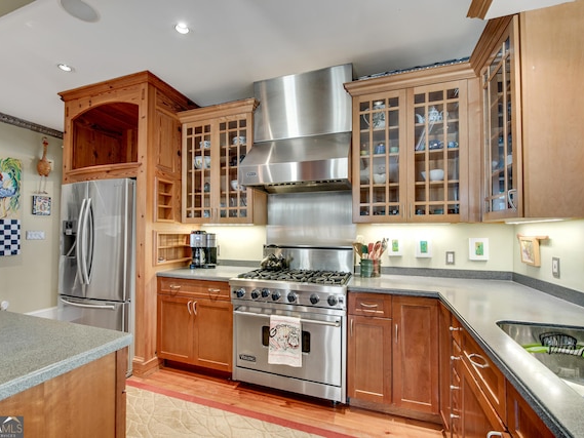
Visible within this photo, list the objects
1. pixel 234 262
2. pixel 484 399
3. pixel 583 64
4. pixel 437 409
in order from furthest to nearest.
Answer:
pixel 234 262, pixel 437 409, pixel 583 64, pixel 484 399

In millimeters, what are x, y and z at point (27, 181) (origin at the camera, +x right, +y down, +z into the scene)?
(-3397, -487, 3634)

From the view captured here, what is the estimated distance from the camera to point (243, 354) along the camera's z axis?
2.34 meters

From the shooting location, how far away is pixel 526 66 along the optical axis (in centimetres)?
148

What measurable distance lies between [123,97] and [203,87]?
744mm

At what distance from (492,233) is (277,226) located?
186 cm

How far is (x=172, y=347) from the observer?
264cm

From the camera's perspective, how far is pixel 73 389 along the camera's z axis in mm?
942

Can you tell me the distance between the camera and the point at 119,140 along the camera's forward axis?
3670mm

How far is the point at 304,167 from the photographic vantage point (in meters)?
2.29

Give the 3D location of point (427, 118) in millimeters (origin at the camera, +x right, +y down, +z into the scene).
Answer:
(1046, -778, 2258)

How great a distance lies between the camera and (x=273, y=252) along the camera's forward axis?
2.86m

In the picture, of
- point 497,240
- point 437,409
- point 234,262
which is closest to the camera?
point 437,409

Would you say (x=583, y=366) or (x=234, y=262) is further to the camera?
(x=234, y=262)

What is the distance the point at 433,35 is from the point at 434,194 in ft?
3.74

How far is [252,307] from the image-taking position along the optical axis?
231 centimetres

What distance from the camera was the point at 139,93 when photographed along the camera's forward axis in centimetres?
263

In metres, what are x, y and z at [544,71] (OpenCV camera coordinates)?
(1.25, -0.73, 1.46)

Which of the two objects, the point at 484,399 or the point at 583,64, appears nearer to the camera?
the point at 484,399

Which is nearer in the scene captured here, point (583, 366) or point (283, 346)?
point (583, 366)

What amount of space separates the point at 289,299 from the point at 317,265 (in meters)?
0.62

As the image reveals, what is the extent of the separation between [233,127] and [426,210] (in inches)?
76.3

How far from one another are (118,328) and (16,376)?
6.78 ft
